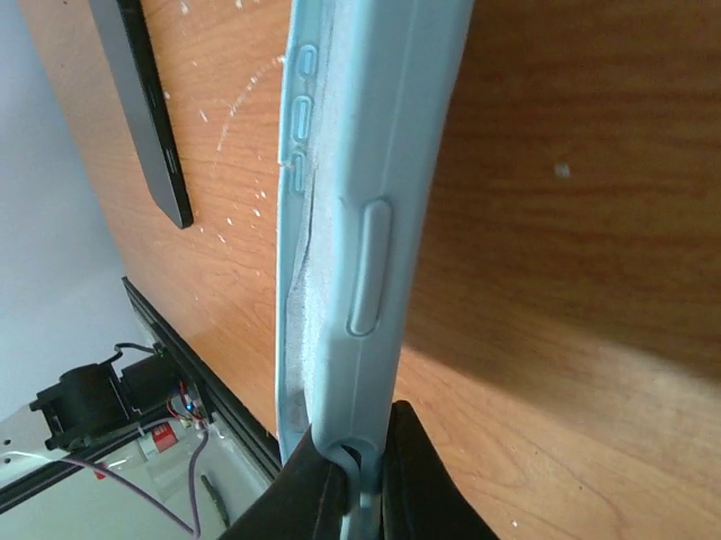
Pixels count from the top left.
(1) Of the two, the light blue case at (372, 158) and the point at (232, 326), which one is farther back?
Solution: the point at (232, 326)
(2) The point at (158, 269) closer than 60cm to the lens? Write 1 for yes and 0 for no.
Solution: 1
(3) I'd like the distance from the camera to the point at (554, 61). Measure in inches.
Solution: 3.1in
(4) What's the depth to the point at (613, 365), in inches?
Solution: 3.6in
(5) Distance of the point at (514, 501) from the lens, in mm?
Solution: 135mm
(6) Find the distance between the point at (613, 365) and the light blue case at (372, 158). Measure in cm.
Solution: 7.3cm
